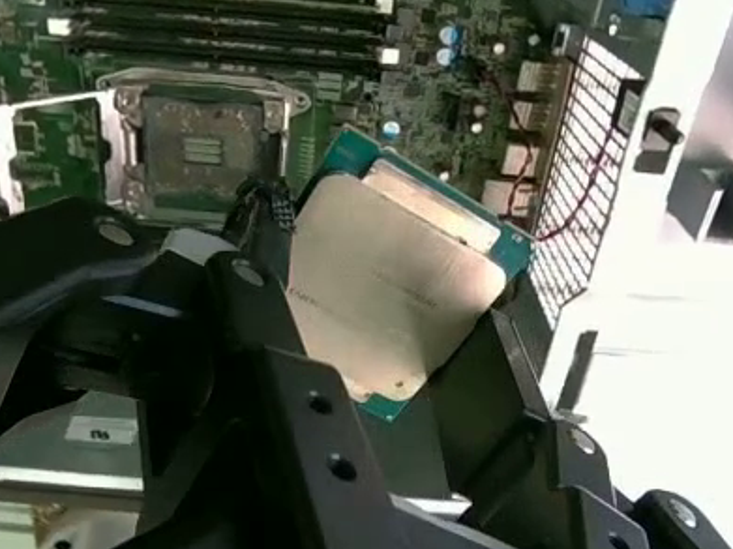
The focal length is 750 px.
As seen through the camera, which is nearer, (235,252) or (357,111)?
(235,252)

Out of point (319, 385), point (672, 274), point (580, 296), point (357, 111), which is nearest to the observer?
point (319, 385)

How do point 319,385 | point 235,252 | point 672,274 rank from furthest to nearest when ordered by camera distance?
1. point 672,274
2. point 235,252
3. point 319,385

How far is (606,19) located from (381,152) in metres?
0.138

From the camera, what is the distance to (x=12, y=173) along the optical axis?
32.8 centimetres

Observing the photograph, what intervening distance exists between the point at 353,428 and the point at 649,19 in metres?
0.199

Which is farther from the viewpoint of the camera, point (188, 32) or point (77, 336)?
point (188, 32)

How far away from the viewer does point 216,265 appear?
11.4 centimetres

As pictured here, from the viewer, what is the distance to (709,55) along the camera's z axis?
0.694ft

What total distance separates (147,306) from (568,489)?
0.065 m

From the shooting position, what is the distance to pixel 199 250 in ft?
0.408

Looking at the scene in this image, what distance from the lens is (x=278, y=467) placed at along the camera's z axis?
7.7cm

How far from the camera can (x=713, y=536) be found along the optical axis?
4.51 inches

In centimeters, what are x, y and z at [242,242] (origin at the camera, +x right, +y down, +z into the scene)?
(-2.3, -0.6, 13.5)

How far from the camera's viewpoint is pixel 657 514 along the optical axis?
11.5 centimetres

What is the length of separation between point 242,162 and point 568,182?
16.0cm

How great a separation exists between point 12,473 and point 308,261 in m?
0.198

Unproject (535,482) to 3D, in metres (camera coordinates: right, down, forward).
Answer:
(0.026, 0.033, 0.116)

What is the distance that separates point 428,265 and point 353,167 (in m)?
0.024

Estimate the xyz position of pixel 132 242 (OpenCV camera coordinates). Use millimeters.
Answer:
(-34, -5, 107)

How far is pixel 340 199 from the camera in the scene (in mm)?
143

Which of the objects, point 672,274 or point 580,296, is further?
point 672,274

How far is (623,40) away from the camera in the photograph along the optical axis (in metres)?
0.274
